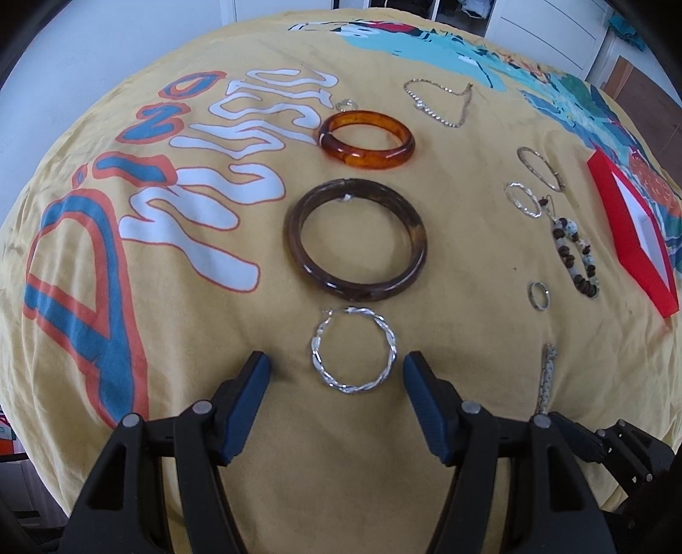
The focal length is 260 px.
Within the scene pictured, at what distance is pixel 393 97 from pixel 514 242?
0.193 metres

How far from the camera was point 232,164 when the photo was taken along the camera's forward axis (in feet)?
0.484

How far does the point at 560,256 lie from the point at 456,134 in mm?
146

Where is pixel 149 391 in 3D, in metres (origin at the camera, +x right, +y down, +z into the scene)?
(-0.088, 0.049, 0.092)

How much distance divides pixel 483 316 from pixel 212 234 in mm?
151

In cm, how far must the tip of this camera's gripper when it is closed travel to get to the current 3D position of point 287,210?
8.2

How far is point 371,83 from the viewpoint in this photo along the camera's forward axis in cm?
23.0

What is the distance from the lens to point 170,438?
60mm

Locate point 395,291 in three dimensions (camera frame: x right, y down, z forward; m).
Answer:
(0.028, 0.002, 0.123)

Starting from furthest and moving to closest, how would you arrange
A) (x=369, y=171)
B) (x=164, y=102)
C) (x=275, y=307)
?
(x=164, y=102), (x=369, y=171), (x=275, y=307)

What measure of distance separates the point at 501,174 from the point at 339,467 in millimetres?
245

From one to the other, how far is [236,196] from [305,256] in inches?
2.31

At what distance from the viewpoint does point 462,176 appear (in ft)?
0.567

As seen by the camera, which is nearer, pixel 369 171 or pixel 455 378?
pixel 455 378

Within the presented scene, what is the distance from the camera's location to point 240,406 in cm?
7.7

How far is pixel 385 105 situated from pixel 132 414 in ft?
0.965

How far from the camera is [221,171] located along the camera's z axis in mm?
144

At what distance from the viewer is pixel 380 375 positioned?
4.29 inches

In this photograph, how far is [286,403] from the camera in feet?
0.324

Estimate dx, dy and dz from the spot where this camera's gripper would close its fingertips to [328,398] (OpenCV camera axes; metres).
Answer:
(-0.003, 0.011, -0.029)

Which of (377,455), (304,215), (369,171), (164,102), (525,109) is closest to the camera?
(377,455)

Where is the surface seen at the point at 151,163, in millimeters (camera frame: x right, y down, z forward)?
(-142, -95, 145)

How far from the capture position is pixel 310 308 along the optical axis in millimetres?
118

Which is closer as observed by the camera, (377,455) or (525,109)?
(377,455)

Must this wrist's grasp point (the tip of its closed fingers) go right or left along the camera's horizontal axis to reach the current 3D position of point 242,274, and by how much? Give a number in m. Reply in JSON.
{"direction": "left", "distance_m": 0.045}

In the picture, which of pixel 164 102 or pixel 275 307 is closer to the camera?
pixel 275 307

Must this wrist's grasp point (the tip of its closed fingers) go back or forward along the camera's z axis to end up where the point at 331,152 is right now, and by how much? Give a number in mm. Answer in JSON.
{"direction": "forward", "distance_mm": 38}
